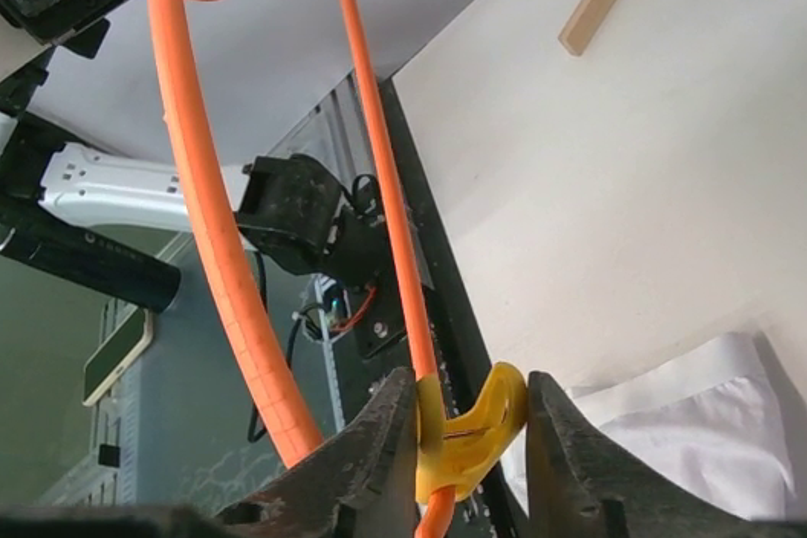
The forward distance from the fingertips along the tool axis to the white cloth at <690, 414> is 0.105 metres.
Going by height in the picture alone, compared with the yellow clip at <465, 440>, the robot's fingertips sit higher.
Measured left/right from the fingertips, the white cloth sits 0.119 metres right.
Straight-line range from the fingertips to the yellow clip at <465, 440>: 0.017 metres.
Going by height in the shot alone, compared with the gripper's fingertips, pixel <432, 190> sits higher.
